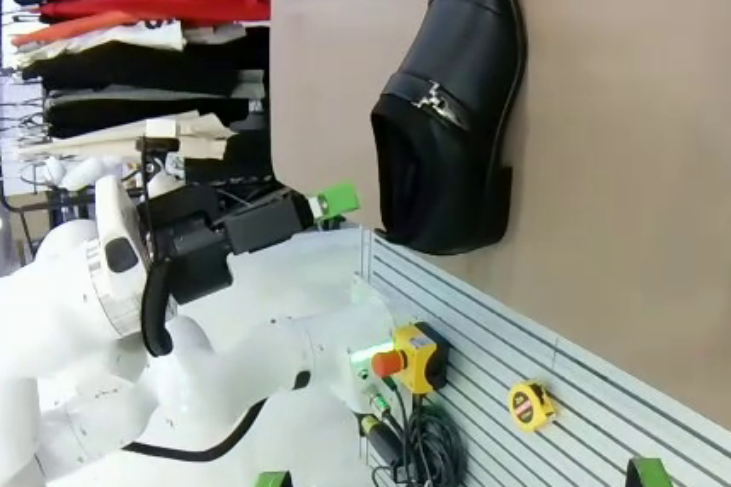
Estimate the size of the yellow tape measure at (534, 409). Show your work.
Actual span ≈ 6.2 cm
Opposite edges: (515, 383), (545, 425)
Span in pixels = √((545 − 515)² + (425 − 383)²) = 52 px
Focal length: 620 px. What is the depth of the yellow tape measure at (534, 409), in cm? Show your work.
Distance from the camera = focal length × actual span ÷ span in pixels = 620 × 6.2 ÷ 52 = 73.9 cm
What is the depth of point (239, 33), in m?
1.701
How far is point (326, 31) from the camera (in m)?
0.767
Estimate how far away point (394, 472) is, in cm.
106.3
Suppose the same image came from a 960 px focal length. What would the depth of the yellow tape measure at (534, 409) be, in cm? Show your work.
Distance from the camera = focal length × actual span ÷ span in pixels = 960 × 6.2 ÷ 52 = 114.5 cm
